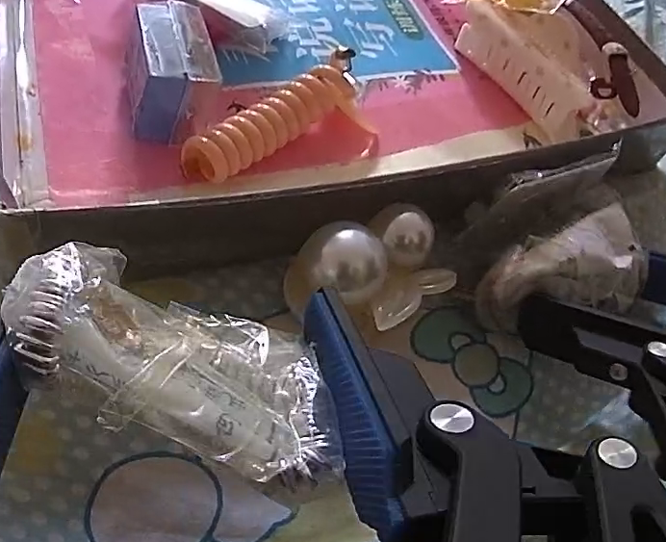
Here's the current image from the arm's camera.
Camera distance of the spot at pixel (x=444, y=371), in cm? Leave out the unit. 18.2
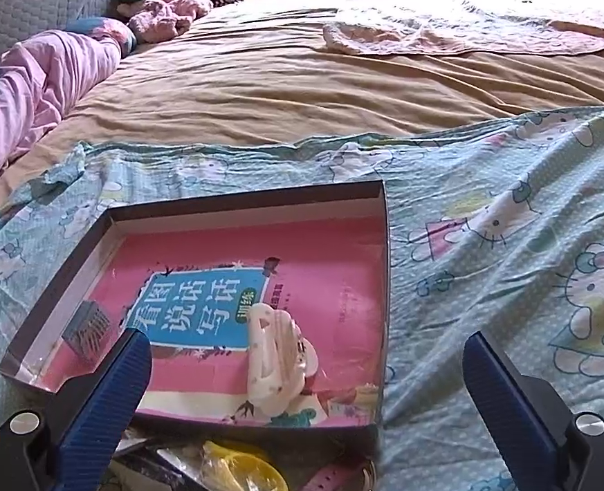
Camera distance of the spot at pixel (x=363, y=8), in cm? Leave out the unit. 104.4
